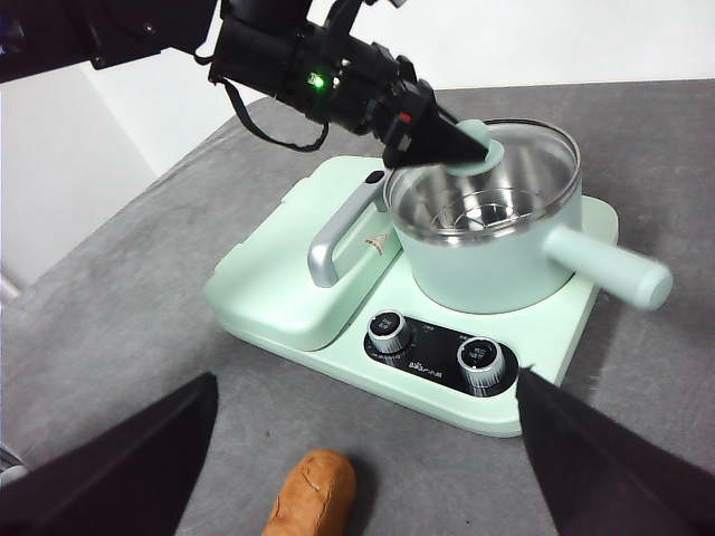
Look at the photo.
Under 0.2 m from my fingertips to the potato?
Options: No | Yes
No
